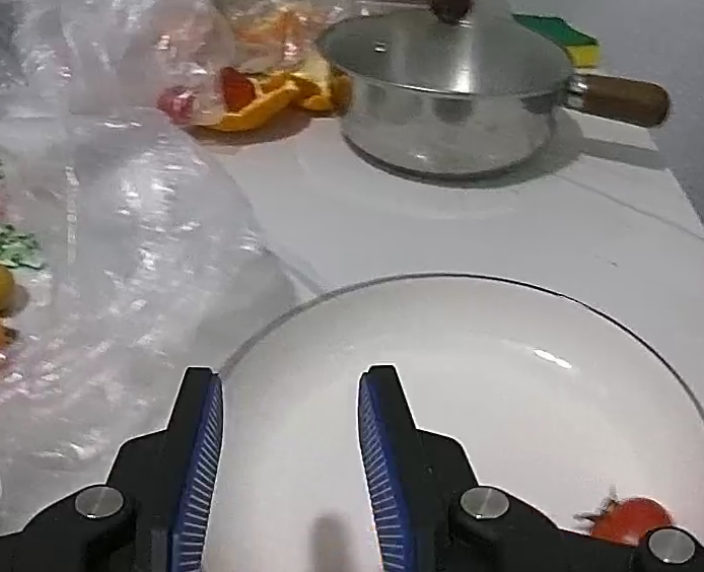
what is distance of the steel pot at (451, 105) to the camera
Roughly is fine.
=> about 33cm
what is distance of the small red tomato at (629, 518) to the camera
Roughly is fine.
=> about 17cm
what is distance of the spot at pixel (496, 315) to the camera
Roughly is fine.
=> about 25cm
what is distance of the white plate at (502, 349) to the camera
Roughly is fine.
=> about 25cm
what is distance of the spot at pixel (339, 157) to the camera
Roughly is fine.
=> about 40cm
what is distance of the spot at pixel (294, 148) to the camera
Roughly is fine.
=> about 41cm
